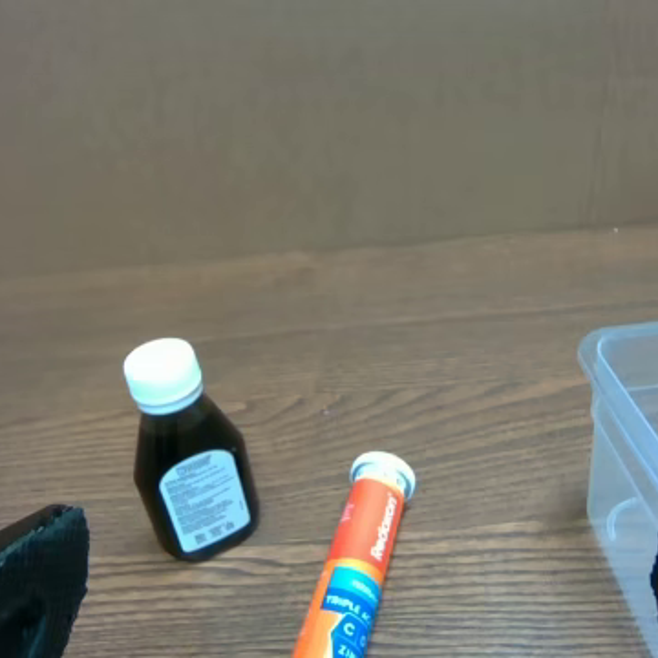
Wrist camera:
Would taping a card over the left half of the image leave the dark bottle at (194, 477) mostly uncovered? no
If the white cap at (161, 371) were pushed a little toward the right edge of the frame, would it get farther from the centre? no
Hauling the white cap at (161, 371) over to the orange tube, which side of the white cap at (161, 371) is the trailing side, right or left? left
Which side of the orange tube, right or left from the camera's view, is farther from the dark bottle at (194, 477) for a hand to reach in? right
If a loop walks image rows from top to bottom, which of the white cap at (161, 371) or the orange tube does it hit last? the orange tube
